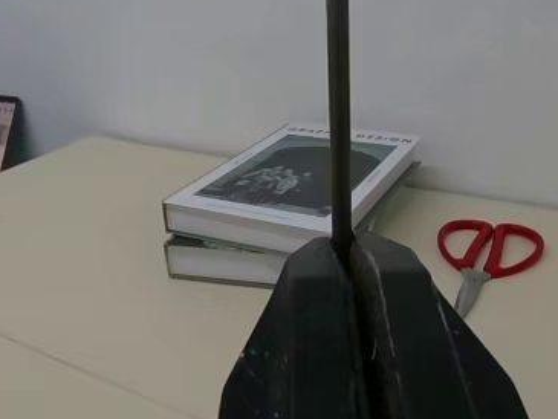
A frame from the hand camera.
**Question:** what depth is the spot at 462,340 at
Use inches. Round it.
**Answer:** 3 inches

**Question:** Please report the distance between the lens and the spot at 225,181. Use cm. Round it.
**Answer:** 57 centimetres

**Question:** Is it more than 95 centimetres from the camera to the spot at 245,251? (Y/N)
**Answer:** N

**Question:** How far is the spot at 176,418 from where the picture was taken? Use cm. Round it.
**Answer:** 38 centimetres

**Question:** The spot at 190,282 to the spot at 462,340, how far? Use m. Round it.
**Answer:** 0.46 metres

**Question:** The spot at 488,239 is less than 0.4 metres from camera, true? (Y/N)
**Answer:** N

